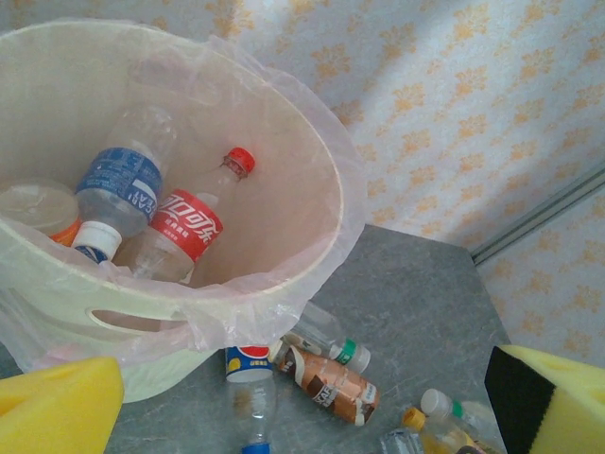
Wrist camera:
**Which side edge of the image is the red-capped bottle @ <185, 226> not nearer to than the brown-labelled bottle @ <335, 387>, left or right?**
right

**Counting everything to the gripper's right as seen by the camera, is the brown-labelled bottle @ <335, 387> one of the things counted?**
yes

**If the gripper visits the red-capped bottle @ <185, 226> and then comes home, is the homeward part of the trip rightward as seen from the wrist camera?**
yes

